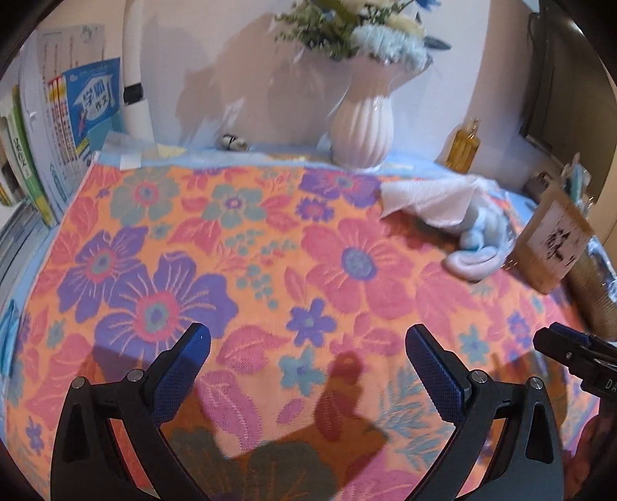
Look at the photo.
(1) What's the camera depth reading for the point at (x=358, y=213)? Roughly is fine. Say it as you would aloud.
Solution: Two hundred forty-five millimetres
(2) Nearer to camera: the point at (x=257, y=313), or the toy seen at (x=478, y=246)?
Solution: The point at (x=257, y=313)
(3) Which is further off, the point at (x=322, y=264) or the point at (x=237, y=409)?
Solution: The point at (x=322, y=264)
